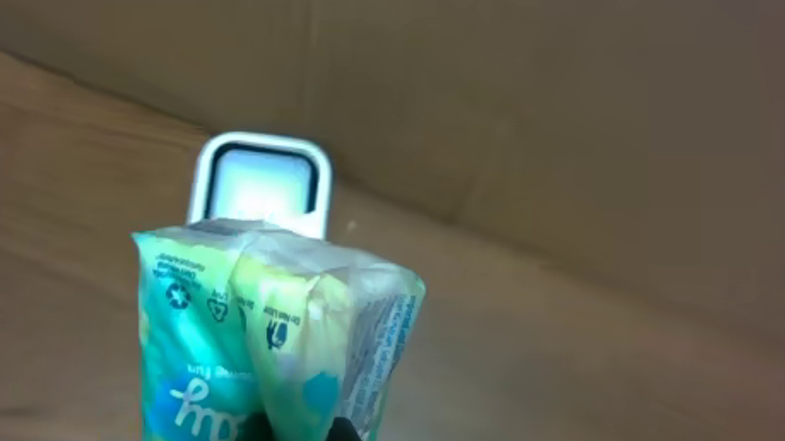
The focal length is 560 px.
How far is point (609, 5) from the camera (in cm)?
27.1
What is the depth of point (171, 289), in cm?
9.7
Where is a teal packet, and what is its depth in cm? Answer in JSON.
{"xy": [279, 311], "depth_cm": 8.5}
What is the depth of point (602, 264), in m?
0.424
